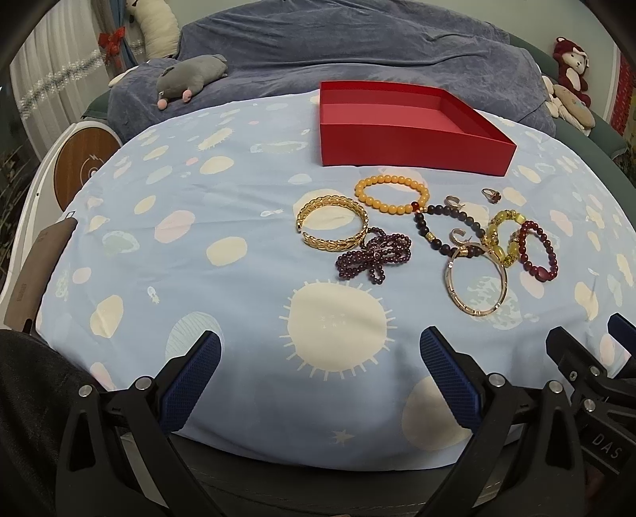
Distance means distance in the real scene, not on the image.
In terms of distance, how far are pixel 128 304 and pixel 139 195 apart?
18.1 cm

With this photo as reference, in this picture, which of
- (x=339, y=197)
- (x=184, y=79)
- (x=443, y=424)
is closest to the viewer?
(x=443, y=424)

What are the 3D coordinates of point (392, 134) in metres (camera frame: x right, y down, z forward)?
(0.075, -0.125, 0.217)

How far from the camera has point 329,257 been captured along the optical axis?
0.179 meters

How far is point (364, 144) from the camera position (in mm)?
229

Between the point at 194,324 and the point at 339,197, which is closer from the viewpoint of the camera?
the point at 194,324

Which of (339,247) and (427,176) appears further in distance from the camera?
(427,176)

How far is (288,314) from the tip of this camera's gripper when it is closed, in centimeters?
2.9

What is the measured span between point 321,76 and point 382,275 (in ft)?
3.116

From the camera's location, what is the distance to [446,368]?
81mm

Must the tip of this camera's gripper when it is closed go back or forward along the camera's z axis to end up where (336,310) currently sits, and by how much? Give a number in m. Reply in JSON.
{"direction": "forward", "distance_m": 0.022}

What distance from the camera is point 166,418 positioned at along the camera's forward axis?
5.5 cm

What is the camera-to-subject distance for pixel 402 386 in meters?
0.119

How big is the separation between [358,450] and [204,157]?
36.4cm

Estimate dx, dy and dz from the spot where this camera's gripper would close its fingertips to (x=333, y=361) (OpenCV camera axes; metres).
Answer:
(0.009, 0.024, 0.002)

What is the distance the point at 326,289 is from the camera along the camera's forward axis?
0.162m

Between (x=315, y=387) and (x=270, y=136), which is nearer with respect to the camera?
(x=315, y=387)

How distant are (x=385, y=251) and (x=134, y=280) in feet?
0.707

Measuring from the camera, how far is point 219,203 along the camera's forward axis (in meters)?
0.228

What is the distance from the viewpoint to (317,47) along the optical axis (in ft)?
2.994

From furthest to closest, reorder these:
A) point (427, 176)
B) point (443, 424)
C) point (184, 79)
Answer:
point (184, 79)
point (427, 176)
point (443, 424)

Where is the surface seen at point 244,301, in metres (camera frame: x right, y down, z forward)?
(-0.050, 0.029, 0.160)

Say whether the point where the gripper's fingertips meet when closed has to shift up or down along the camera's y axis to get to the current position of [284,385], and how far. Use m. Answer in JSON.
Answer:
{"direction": "down", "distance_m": 0.037}

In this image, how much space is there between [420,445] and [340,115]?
0.425 metres

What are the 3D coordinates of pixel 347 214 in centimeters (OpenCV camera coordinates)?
(2.4, -3.8, 20.6)

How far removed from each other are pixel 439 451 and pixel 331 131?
10.61 inches

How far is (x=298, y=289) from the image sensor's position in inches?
6.43
